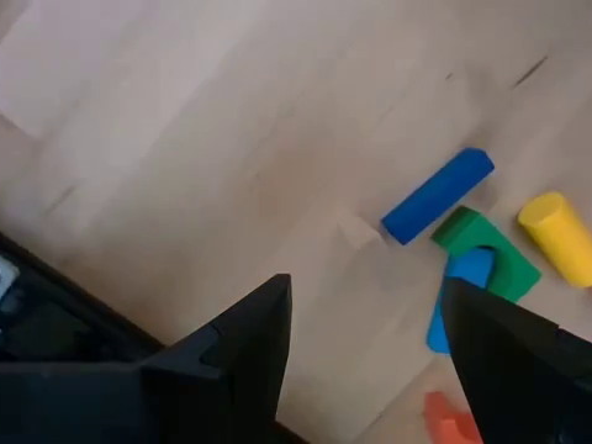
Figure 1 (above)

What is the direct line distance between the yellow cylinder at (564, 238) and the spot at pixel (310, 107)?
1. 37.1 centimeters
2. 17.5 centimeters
2
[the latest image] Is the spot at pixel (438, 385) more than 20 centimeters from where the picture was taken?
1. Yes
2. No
1
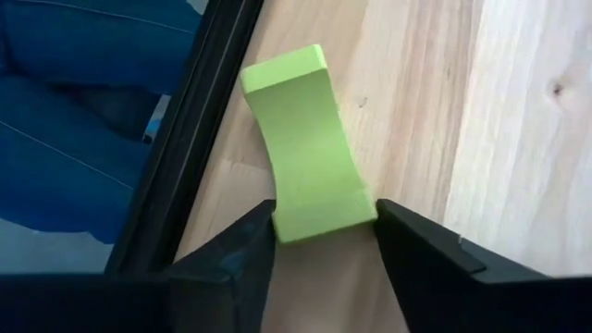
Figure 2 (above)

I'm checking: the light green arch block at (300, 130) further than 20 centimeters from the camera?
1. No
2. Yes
1
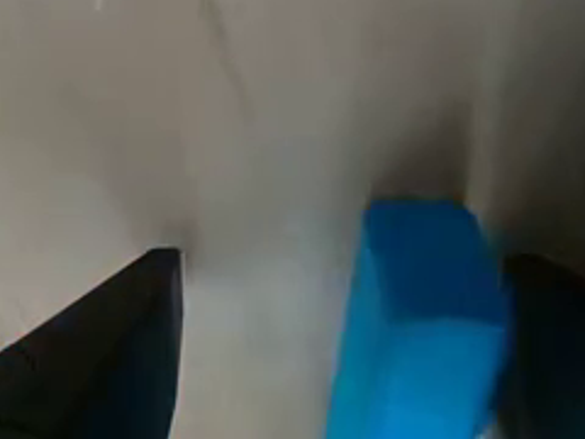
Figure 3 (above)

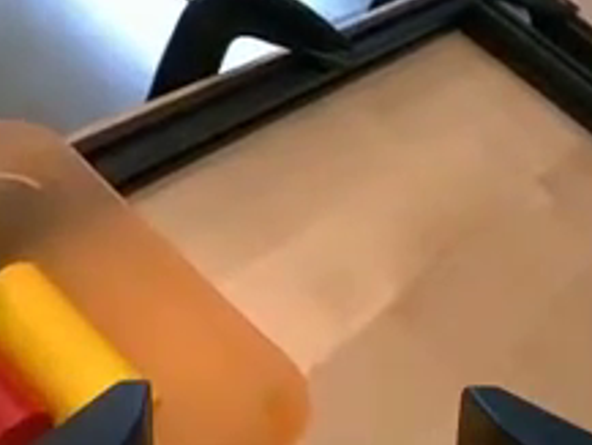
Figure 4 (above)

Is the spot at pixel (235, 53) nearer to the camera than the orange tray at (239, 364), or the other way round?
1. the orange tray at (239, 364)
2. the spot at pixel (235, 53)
1
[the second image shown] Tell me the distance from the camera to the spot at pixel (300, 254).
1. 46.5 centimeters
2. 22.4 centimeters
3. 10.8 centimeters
3
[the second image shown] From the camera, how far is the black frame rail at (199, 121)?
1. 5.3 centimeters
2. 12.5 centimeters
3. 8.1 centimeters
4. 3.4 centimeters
2
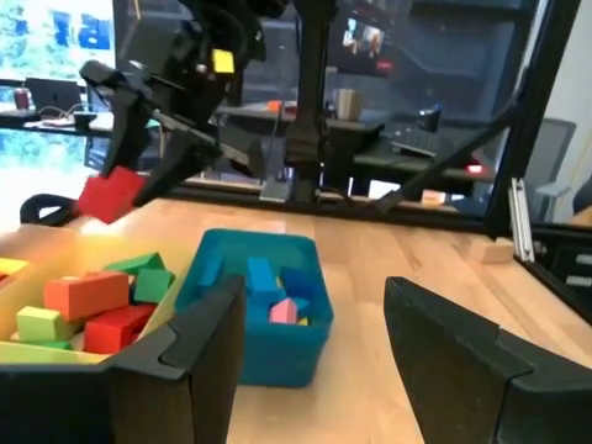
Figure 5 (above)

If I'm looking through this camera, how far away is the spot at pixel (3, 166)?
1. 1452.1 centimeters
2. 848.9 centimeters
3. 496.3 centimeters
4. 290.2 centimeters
4
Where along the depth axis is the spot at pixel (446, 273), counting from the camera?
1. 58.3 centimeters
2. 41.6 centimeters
1
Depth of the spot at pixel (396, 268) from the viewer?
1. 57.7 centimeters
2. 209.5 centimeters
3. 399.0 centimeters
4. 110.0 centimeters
1
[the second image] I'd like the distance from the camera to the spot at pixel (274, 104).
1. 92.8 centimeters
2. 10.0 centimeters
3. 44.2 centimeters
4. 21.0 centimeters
2
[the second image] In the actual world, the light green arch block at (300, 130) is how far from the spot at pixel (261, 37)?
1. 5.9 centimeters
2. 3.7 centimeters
1
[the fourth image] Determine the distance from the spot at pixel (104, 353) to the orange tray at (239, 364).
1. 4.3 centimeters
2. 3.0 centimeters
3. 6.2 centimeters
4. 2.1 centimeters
1
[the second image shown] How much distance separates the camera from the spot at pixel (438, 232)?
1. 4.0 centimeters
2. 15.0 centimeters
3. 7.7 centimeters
3
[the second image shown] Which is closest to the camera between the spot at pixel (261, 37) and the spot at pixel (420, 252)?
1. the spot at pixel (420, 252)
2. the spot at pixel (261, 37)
1
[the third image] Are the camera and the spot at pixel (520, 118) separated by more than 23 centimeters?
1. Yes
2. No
2
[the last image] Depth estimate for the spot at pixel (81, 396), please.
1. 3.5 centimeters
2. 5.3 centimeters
1
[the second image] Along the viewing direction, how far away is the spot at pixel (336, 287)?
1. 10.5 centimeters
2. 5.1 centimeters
1
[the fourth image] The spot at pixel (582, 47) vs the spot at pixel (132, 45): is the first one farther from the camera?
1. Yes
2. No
2
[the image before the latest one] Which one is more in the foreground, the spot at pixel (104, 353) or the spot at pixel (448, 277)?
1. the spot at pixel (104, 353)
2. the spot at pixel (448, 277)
1
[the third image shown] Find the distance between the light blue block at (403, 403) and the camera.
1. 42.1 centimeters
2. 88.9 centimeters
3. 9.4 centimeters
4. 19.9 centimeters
3
